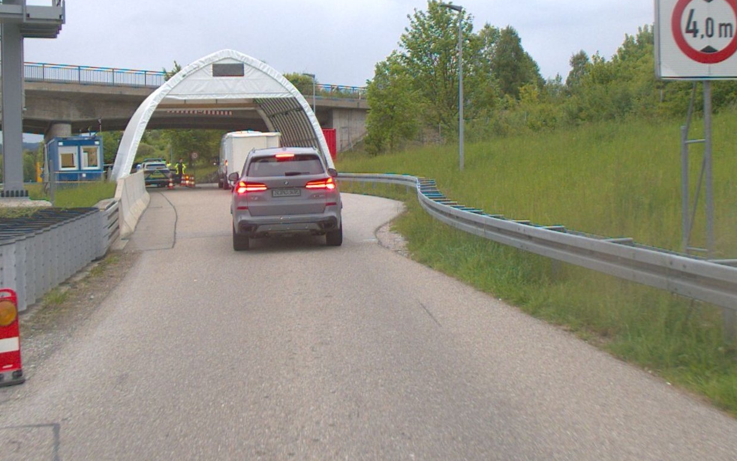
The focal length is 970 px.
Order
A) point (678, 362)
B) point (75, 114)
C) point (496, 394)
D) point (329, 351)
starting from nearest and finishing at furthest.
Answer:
1. point (496, 394)
2. point (678, 362)
3. point (329, 351)
4. point (75, 114)

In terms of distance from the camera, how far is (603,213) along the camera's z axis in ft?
43.1

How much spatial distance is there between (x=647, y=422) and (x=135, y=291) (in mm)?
8407

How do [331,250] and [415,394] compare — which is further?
[331,250]

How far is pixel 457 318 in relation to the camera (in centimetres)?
959

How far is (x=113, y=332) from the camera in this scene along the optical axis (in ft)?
31.6

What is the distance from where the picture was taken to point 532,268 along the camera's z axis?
1150cm

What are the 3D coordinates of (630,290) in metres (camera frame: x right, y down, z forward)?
(2.38, 0.52, 8.98)

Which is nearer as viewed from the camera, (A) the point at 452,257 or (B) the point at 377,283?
(B) the point at 377,283

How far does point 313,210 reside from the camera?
16.4 m

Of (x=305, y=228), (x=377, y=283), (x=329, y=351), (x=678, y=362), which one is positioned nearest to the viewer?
(x=678, y=362)

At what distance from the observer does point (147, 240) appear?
68.3ft

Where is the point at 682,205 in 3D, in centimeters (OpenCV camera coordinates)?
(379, -29, 1189)

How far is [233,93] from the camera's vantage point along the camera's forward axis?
159 ft

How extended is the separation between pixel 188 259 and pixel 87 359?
8486 millimetres

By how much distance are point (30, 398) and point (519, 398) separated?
347 cm

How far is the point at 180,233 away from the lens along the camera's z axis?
22.2 metres

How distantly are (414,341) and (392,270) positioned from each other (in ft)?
17.7

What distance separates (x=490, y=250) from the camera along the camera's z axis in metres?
12.7

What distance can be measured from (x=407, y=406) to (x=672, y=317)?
2.73 metres

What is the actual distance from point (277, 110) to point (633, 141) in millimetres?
34766

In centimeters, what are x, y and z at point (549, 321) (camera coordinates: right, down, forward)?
(173, 82, 943)

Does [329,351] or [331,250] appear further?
[331,250]
